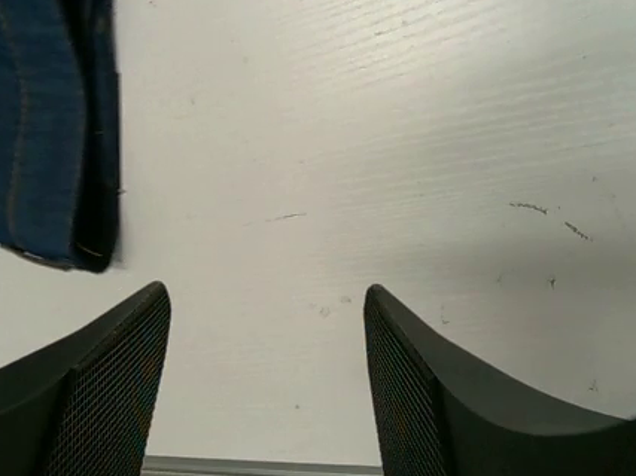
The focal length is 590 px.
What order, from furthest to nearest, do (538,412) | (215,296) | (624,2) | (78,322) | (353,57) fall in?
(78,322) > (215,296) > (353,57) > (624,2) > (538,412)

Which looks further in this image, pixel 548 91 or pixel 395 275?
pixel 395 275

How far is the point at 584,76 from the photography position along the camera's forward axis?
0.230 m

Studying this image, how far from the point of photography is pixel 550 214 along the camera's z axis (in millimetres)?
254

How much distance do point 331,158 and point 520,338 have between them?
0.123 m

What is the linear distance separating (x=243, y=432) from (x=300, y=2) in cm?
25.5

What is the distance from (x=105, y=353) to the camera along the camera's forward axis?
3.80 inches

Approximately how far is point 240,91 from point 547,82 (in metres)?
0.137

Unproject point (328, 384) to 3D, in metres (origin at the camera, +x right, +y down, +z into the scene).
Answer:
(0.006, 0.082, 0.329)

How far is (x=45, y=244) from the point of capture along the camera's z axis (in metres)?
0.333

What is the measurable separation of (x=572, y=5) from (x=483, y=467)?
0.696ft

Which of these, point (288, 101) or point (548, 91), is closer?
point (548, 91)

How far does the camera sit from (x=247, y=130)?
0.941 feet

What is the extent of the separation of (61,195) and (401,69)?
0.659ft

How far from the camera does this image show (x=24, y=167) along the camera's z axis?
0.331 meters

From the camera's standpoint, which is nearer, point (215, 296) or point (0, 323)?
point (215, 296)

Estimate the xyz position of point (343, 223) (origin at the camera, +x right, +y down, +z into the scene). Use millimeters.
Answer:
(12, -7, 288)

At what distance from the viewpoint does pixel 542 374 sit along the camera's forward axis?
0.282 metres

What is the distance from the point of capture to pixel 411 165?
266 millimetres

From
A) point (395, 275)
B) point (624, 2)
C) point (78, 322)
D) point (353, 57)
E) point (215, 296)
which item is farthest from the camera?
point (78, 322)

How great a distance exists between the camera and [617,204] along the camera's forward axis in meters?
0.244

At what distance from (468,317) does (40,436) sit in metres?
0.238

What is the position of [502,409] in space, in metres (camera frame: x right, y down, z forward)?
(0.023, 0.021, 0.073)
